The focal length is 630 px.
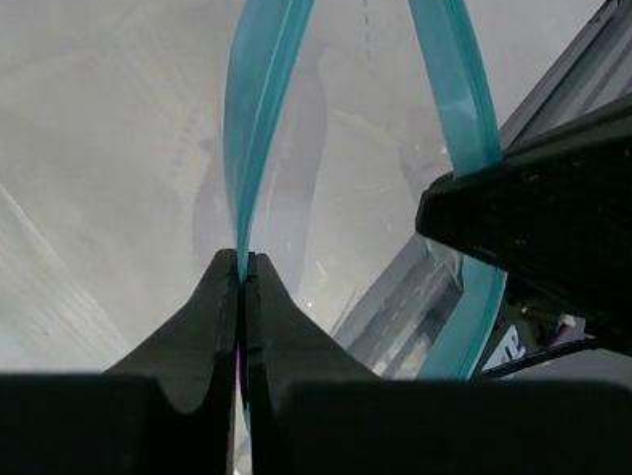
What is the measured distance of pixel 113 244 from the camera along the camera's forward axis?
10.81 inches

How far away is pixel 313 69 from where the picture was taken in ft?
1.098

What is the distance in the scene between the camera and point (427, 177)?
0.413m

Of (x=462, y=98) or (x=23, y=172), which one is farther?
(x=23, y=172)

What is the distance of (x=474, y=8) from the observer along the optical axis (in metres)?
0.419

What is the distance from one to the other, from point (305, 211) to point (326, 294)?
5.3cm

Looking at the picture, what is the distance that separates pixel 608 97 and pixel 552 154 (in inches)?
18.53

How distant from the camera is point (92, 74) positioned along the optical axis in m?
0.255

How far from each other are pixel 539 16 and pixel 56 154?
378 millimetres

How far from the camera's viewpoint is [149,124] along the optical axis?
277 mm

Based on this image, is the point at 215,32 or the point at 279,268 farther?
the point at 279,268

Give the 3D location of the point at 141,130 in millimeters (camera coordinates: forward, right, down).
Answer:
(274, -79, -48)

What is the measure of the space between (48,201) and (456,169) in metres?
0.173

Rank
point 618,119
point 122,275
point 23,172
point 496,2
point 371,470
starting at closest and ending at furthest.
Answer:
point 371,470 → point 618,119 → point 23,172 → point 122,275 → point 496,2

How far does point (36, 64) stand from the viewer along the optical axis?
0.239 meters

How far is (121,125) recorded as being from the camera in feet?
0.878

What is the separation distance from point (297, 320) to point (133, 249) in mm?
198

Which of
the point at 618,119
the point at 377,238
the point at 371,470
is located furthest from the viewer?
the point at 377,238

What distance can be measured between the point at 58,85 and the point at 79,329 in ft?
0.349

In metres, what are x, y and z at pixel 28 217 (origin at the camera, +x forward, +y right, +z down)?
(0.248, -0.119, -0.008)

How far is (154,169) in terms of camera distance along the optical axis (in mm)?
282

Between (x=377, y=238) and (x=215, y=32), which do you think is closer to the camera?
(x=215, y=32)

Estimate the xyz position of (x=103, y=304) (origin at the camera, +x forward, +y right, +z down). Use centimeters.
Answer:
(27.6, -9.6, 3.0)
